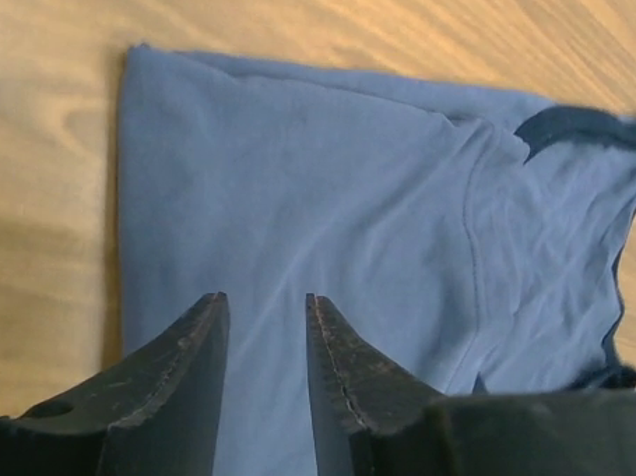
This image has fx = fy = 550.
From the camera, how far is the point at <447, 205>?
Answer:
The point at <447, 205> is at a depth of 326 mm.
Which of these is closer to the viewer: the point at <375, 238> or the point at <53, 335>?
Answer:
Looking at the point at <375, 238> and the point at <53, 335>, what sits nearer the lens is the point at <53, 335>.
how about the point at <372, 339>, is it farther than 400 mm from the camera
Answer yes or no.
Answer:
no
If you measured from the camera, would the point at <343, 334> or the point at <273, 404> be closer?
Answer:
For the point at <343, 334> versus the point at <273, 404>, closer to the camera is the point at <343, 334>.
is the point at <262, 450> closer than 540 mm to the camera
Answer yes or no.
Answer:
yes
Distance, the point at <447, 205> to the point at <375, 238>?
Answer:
The 3D distance between the point at <447, 205> and the point at <375, 238> comes to 59 mm.
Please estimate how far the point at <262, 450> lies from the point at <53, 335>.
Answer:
The straight-line distance between the point at <262, 450> and the point at <53, 335> is 120 mm.
